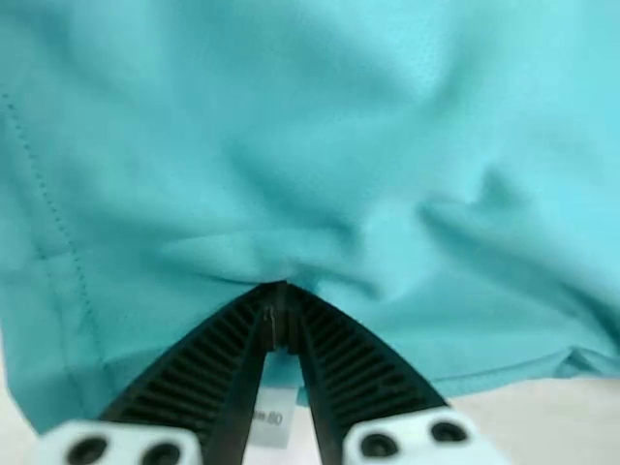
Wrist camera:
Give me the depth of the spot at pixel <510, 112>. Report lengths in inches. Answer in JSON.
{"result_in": 4.5}
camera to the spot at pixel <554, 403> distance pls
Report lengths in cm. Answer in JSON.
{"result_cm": 14.4}
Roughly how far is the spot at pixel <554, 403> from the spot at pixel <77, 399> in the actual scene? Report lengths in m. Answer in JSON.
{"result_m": 0.153}
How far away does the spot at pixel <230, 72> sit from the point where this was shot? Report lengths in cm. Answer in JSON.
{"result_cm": 10.9}
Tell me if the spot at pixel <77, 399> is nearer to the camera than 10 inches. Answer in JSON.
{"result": true}
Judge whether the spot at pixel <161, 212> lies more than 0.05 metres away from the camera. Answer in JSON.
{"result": true}
